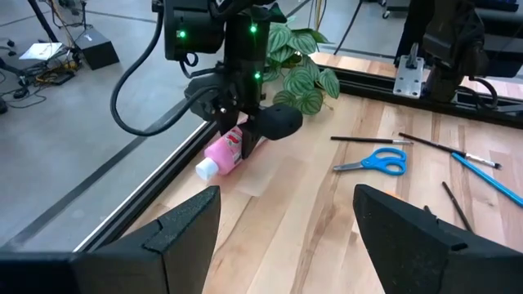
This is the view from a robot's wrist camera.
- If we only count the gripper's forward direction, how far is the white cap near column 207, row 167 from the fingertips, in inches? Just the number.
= 10.2
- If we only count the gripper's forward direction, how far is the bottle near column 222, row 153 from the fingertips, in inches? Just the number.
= 10.6
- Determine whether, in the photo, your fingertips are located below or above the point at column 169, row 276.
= above
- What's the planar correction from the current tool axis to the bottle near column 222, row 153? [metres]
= left by 0.072 and down by 0.084
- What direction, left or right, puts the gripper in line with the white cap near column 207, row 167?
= left
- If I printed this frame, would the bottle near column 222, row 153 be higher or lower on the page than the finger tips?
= higher
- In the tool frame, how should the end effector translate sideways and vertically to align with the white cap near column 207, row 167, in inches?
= left by 3.7 and down by 4.0
